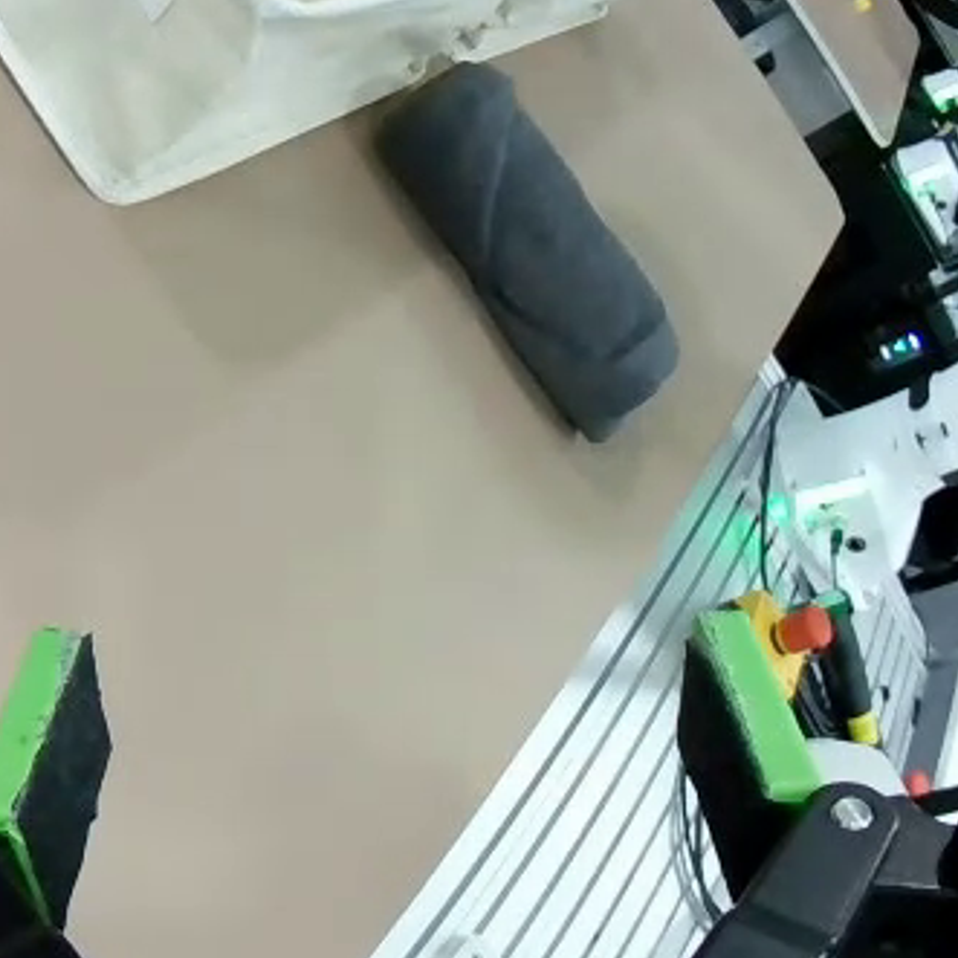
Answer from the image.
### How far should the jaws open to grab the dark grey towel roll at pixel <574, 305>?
Approximately 0.078 m.

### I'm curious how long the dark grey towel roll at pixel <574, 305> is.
0.205 m.

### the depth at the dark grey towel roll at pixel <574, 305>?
Close to 0.555 m.

